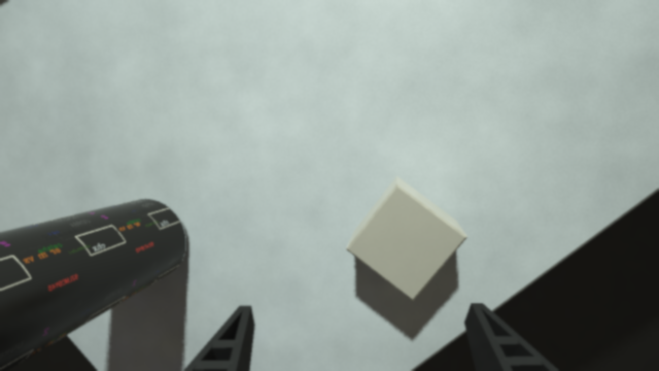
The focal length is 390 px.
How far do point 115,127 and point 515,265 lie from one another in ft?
0.855

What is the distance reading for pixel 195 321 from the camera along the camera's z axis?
25.9 centimetres

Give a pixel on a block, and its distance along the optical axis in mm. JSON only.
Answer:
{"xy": [406, 238], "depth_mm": 187}

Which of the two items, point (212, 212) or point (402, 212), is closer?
point (402, 212)

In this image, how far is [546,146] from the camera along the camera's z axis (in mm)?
210

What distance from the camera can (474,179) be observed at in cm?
21.8

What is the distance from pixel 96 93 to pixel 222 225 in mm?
119

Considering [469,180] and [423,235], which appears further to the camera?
[469,180]

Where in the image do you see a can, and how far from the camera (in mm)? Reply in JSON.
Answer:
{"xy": [80, 270], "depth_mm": 167}

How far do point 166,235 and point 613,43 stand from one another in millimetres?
265

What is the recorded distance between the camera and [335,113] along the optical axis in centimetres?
22.7

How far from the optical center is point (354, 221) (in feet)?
0.763

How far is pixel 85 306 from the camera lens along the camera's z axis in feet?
0.557

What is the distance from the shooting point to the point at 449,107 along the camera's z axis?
216mm

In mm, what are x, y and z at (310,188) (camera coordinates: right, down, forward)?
(-12, 2, 235)

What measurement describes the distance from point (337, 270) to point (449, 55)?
141 mm

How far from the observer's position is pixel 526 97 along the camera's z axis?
0.208 metres

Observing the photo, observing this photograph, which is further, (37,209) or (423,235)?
(37,209)

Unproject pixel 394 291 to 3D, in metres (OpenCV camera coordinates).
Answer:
(0.039, 0.064, 0.233)
